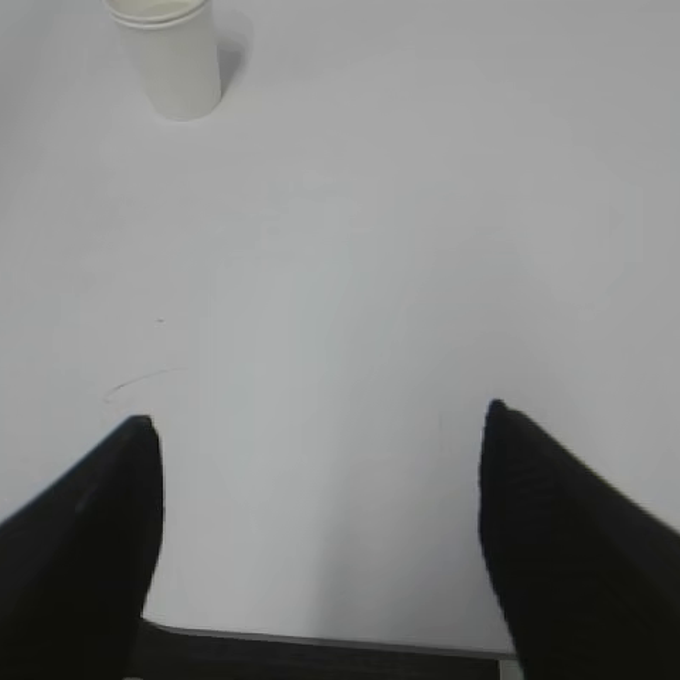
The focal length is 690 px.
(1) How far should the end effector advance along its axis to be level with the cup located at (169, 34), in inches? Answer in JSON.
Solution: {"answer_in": 15.1}
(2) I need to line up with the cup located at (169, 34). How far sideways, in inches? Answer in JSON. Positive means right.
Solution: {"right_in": -3.5}
